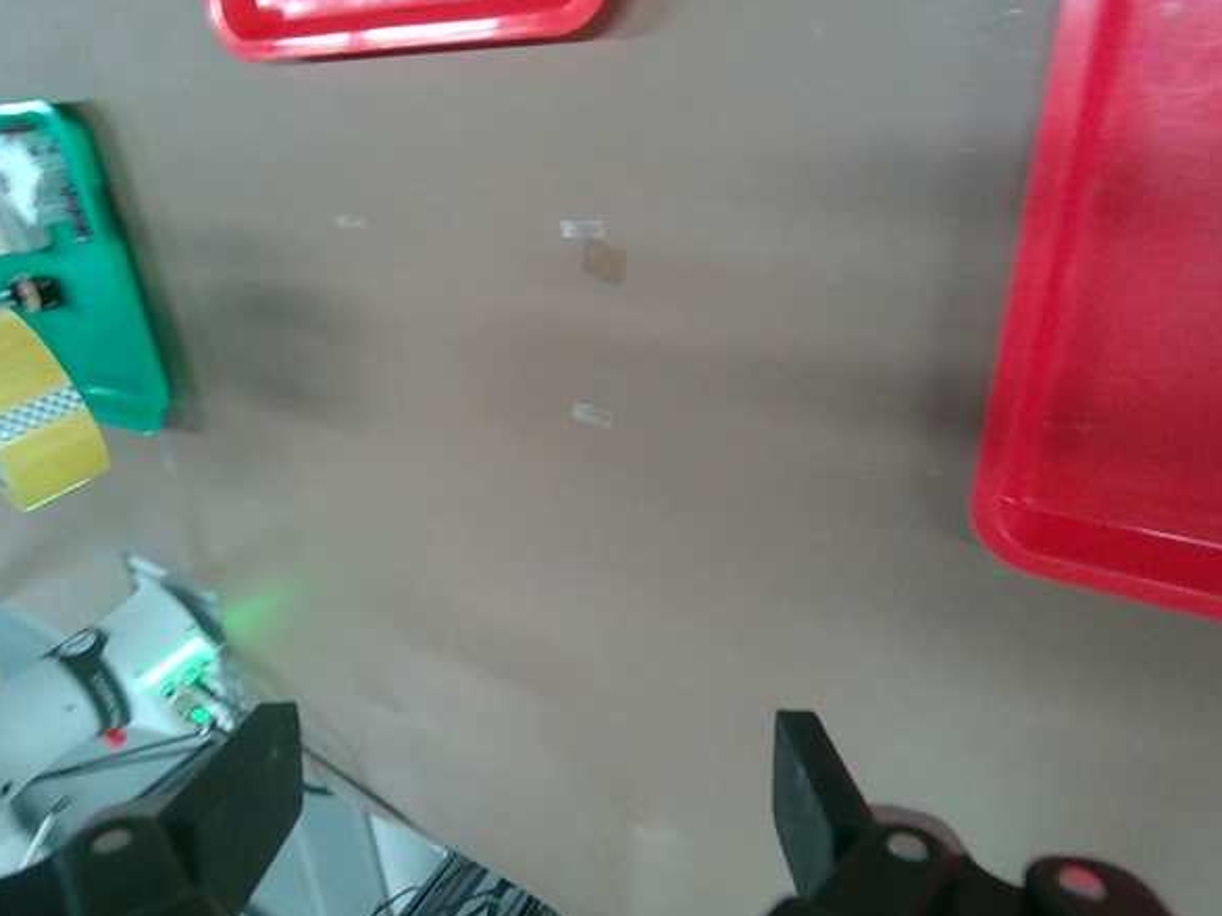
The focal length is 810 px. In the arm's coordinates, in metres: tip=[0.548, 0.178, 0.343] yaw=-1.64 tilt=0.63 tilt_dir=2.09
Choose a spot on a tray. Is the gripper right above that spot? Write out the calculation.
Tray: pixel (1156, 286)
Spot straight below the gripper: (904, 299)
Gap right in the picture ≈ 0.111 m
Gap up in the picture ≈ 0.024 m
Picture right, in the arm's axes = (cos(yaw), sin(yaw)) = (cos(-1.64), sin(-1.64)) = (-0.069, -0.998)
Picture up, in the arm's axes = (-sin(yaw), cos(yaw)) = (0.998, -0.069)
Move = gap right × picture right + gap up × picture up = 0.111 × (-0.069, -0.998) + 0.024 × (0.998, -0.069) = (0.016, -0.112) m
Target = tip + move = (0.548, 0.178) + (0.016, -0.112) = (0.564, 0.066) m
Distance to move = √(0.016² + (-0.112)²) = 0.113 m
Lined up (within 0.02 m)? 0.113 ≥ 0.02, so no
